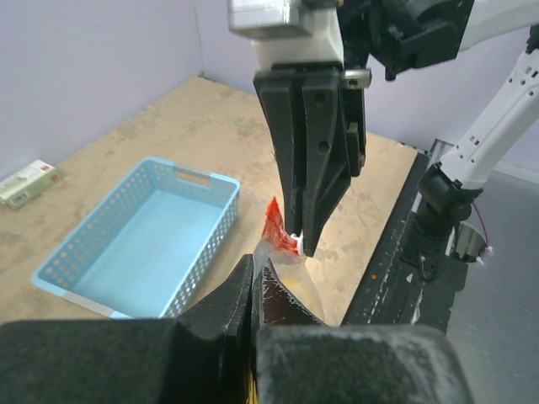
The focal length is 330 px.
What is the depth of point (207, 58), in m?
1.024
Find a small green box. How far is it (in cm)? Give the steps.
Pixel: (19, 188)
Edges: (19, 171), (35, 196)
Span in the image = √((35 - 19)² + (196 - 171)²) = 30 px
Actual span ≈ 6.2 cm
Distance from the camera = focal length · actual span / span in the image = 330 · 6.2 / 30 = 68.2 cm
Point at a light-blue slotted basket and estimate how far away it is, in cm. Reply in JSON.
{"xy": [136, 261], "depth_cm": 57.4}
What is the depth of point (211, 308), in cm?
8.4
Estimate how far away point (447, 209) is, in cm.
53.0
